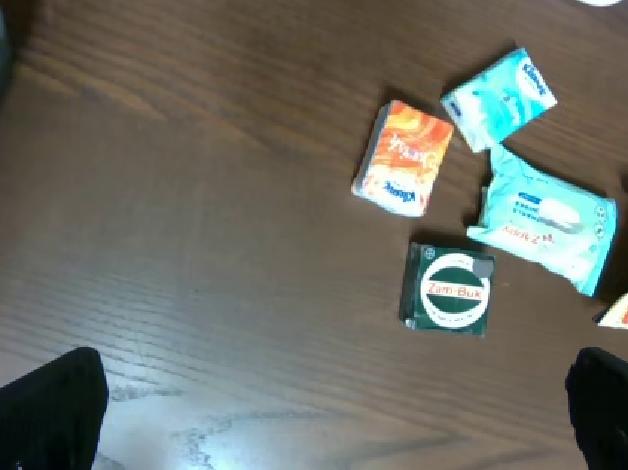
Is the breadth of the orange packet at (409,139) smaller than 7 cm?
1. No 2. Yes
2
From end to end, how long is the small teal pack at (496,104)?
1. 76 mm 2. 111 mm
1
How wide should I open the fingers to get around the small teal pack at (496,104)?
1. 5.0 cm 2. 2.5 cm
1
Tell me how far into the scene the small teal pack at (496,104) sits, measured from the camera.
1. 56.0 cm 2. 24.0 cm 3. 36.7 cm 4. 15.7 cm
3
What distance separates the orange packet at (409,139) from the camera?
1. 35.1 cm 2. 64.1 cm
1
